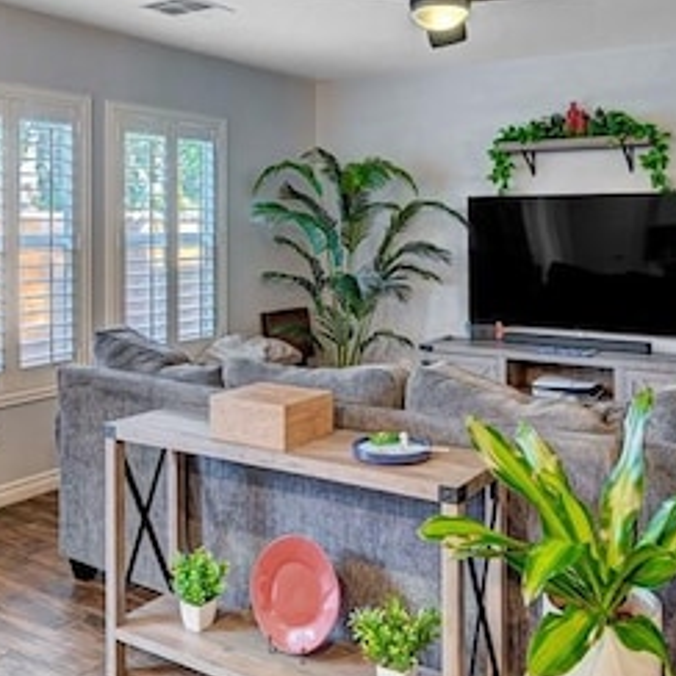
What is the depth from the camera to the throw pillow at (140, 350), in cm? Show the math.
Edge pixels: (92, 344), (189, 359)
Real span across the view ≈ 38.2 cm
Span in pixels = sqrt((189 - 92)^2 + (359 - 344)^2) = 98 px
Focal length ≈ 830 px
Distance = focal length * real span / span in pixels = 830 * 38.2 / 98 = 323.5 cm
